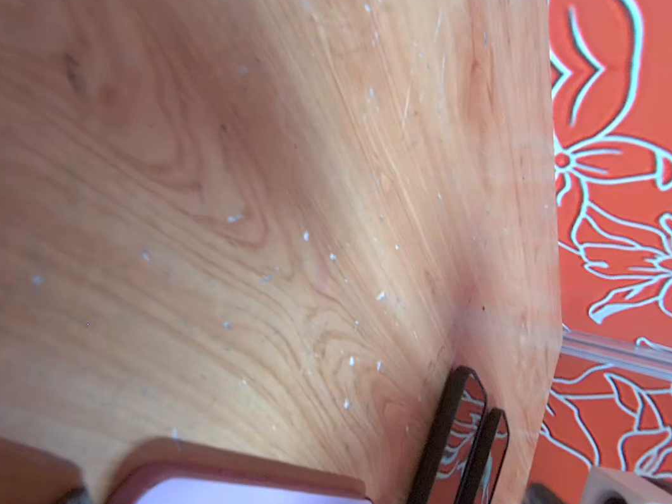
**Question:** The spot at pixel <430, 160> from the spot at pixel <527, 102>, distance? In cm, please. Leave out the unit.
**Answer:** 18.4

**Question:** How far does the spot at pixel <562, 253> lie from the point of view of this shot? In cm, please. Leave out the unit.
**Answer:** 67.5

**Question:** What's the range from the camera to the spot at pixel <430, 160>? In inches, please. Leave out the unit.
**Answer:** 8.7

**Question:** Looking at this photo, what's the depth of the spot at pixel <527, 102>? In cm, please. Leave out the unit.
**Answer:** 35.8

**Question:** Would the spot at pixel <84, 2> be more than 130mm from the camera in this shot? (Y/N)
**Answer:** N

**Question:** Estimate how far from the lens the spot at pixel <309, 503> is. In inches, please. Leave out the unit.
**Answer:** 6.2

